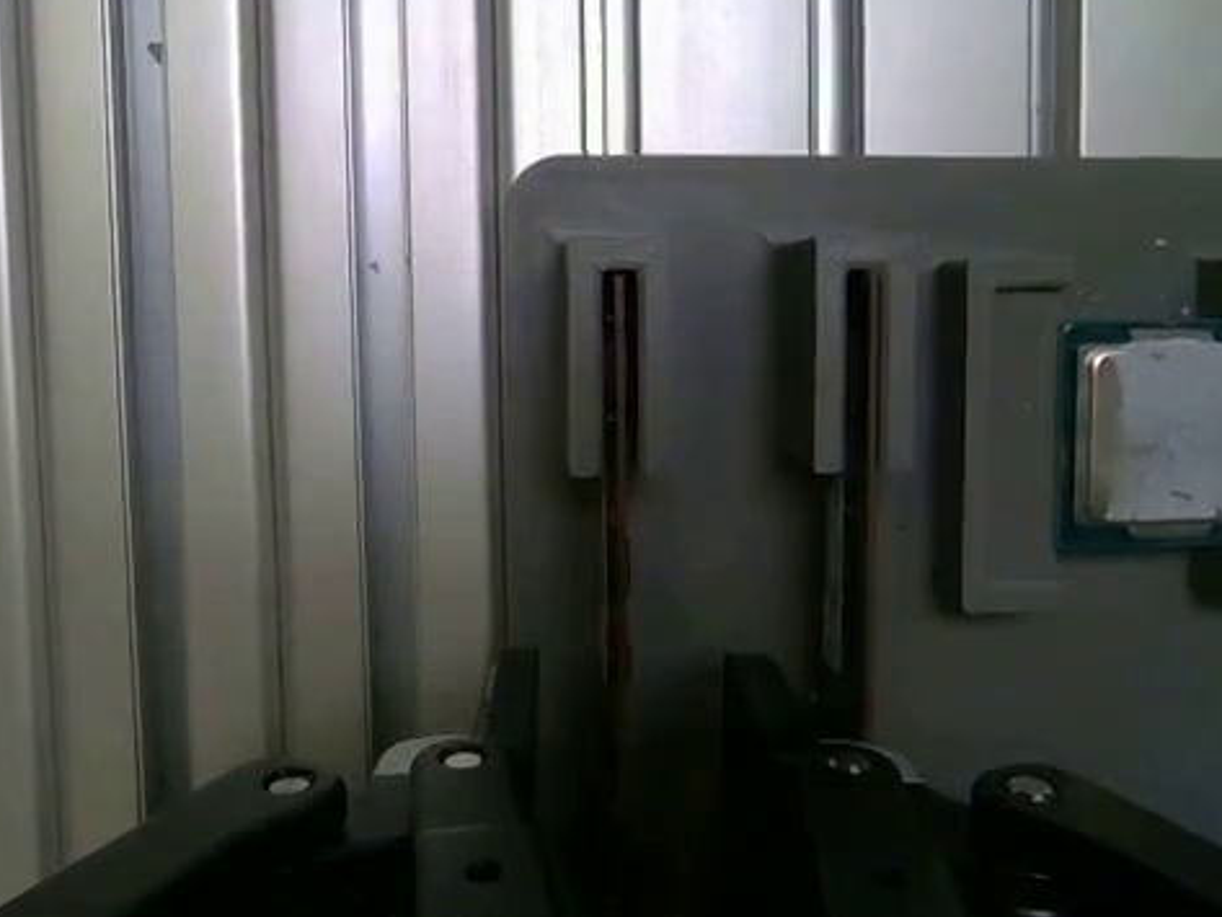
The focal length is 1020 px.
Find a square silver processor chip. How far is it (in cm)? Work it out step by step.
Location: (1171, 406)
Opposite edges: (1171, 334), (1171, 530)
Span in the image = 530 - 334 = 196 px
Physical span ≈ 3.2 cm
Distance = focal length · physical span / span in the image = 1020 · 3.2 / 196 = 16.7 cm
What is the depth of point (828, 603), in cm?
16.9
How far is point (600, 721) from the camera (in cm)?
17.0
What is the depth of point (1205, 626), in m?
0.176
